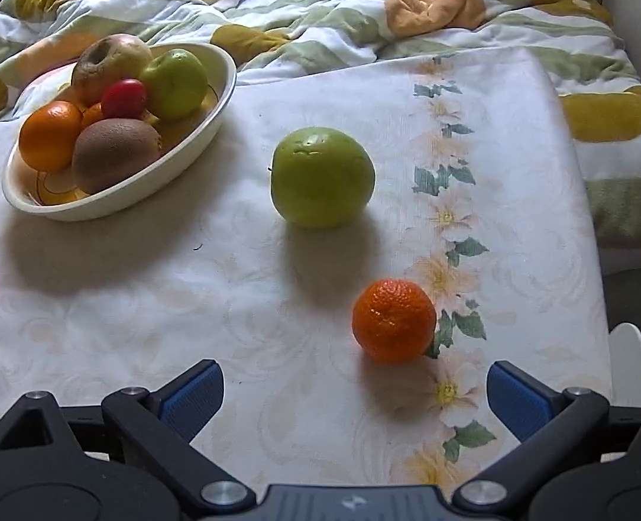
**Question:** How much depth separates the small tangerine at x=393, y=320 from the green apple at x=323, y=176 (m)?
**Answer:** About 0.035 m

**Question:** distance camera the bowl at x=227, y=86
In m, please.
**Answer:** About 0.279 m

**Question:** Measure the bowl at x=227, y=86 to the green apple at x=323, y=176, straight line. In m, please.
**Answer:** About 0.122 m

**Question:** What's the depth to point x=422, y=333 (m)?
**Answer:** About 0.176 m

**Question:** Can you tell me whether point x=558, y=401 or point x=154, y=231 is closer to the camera?
**Answer:** Point x=558, y=401

**Question:** whats closer to the camera point x=272, y=16 or point x=60, y=98
**Answer:** Point x=60, y=98

**Question:** Is the gap between the camera and point x=214, y=324 smaller than 0.49 m?
**Answer:** Yes

**Question:** what is distance between point x=214, y=324 and the small tangerine at x=393, y=320
In m, please.
**Answer:** About 0.093 m

